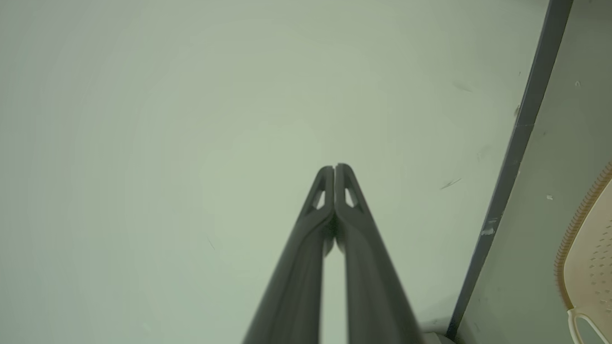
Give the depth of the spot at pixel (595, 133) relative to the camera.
About 41.4 cm.
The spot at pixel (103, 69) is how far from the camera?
About 46.0 cm.
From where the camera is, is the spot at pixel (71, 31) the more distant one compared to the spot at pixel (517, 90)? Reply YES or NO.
NO.
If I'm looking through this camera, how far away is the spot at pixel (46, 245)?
About 68.1 cm.
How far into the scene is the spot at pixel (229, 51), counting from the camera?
About 45.9 cm.
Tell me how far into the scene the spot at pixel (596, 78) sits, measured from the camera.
About 39.9 cm.
